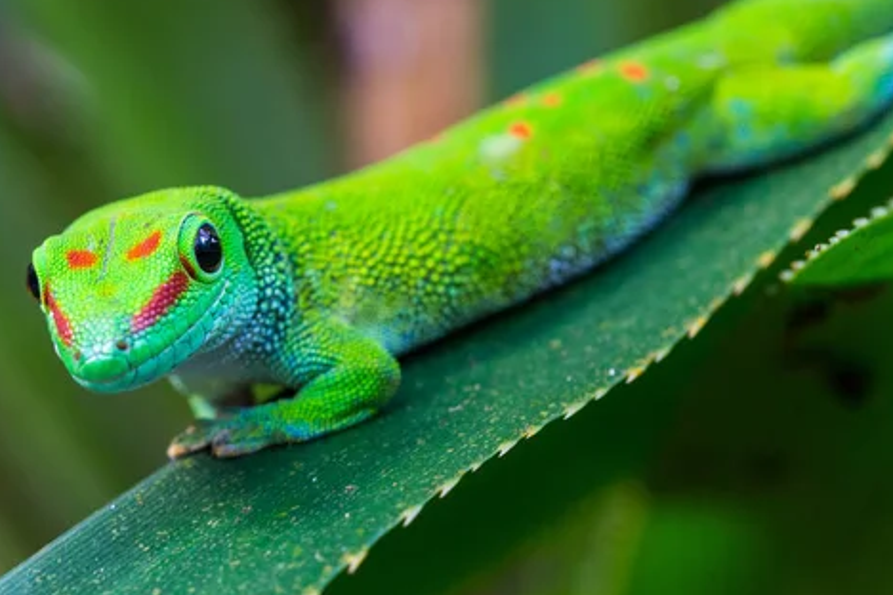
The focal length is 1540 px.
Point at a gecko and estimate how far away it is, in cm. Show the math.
Pixel: (455, 214)
Edges: (73, 374), (890, 31)
Size in pixels = sqrt((890 - 73)^2 + (374 - 31)^2) = 886 px
Physical size ≈ 10.0 cm
Distance = focal length * physical size / size in pixels = 1540 * 10.0 / 886 = 17.4 cm
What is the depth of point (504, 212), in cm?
17.8
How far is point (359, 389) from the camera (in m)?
0.15
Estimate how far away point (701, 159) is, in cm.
18.5
